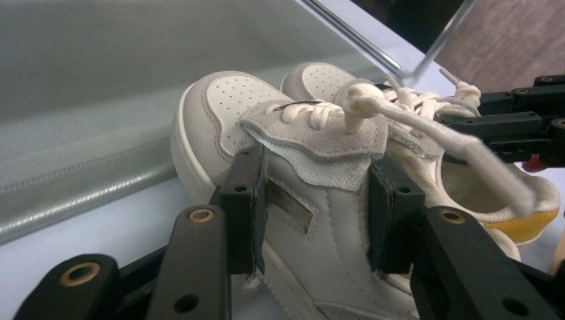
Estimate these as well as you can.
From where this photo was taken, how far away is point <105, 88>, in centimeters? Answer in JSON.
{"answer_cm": 20.1}
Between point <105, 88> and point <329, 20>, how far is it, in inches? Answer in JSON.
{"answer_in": 11.9}
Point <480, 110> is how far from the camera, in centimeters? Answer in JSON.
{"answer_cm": 15.7}
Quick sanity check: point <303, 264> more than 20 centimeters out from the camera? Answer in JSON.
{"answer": false}
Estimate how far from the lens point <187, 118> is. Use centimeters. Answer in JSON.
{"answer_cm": 13.2}
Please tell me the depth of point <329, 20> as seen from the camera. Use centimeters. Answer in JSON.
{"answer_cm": 39.3}
